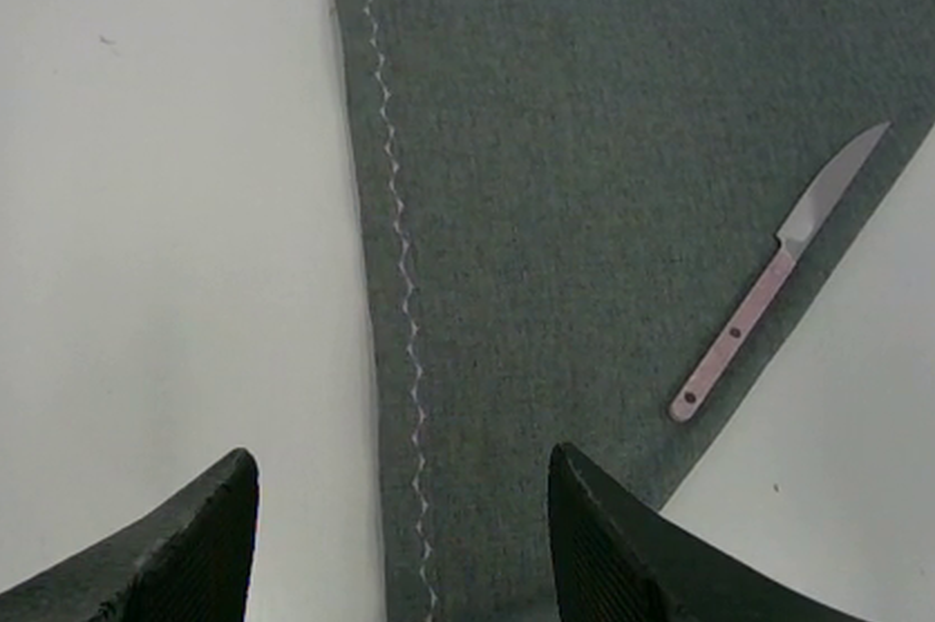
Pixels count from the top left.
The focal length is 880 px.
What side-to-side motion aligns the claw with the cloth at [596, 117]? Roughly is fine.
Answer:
right: 11 centimeters
